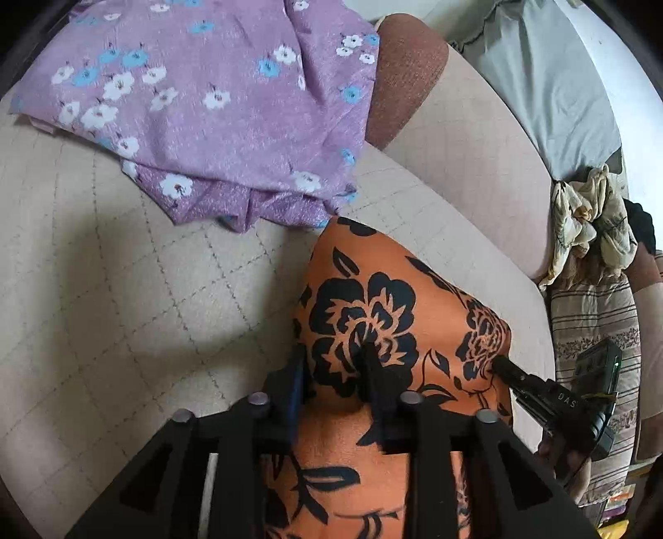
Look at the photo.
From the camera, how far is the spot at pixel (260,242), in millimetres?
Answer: 150
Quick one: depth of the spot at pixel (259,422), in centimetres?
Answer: 7.0
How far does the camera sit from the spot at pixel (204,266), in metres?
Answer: 0.126
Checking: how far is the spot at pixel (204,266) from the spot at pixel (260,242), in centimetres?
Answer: 3.8
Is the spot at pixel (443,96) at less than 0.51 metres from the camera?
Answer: Yes.
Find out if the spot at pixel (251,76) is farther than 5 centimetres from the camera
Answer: Yes.
